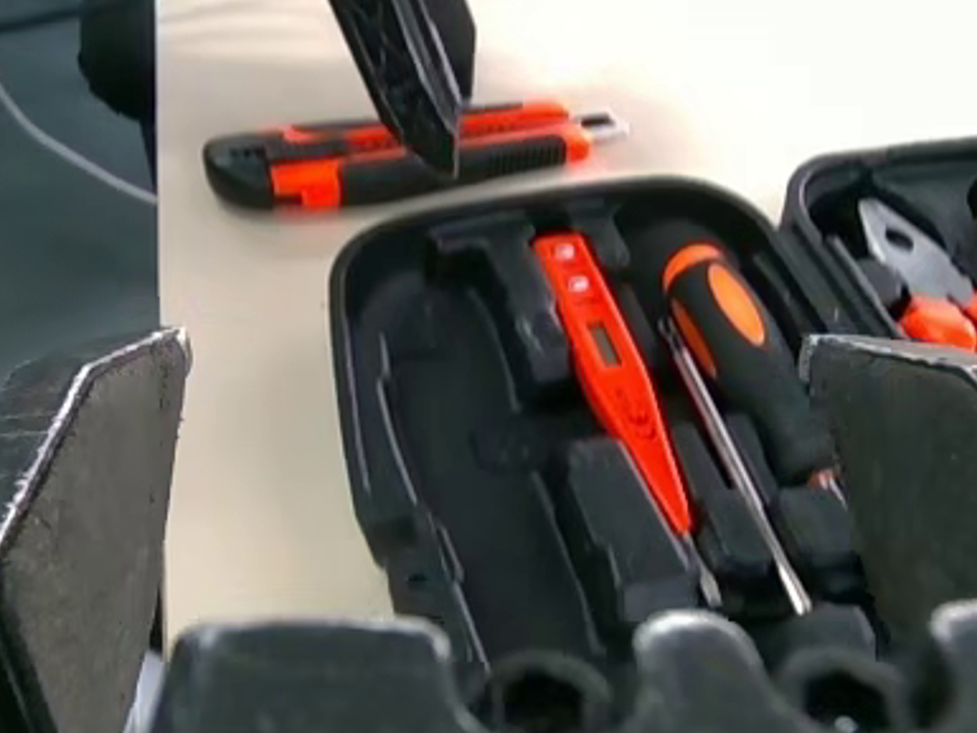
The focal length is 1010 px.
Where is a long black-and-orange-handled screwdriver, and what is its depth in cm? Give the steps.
Pixel: (729, 330)
Edge pixels: (708, 377), (780, 334)
Size in pixels = sqrt((780 - 708)^2 + (377 - 334)^2) = 84 px
True size ≈ 2.3 cm
Distance from the camera = focal length * true size / size in pixels = 1010 * 2.3 / 84 = 27.7 cm
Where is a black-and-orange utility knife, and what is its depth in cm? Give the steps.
Pixel: (328, 166)
Edge pixels: (210, 177), (612, 138)
Size in pixels = sqrt((612 - 210)^2 + (177 - 138)^2) = 404 px
True size ≈ 14.2 cm
Distance from the camera = focal length * true size / size in pixels = 1010 * 14.2 / 404 = 35.5 cm
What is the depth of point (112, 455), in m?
0.080
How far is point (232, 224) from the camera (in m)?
0.340
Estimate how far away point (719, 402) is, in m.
0.273
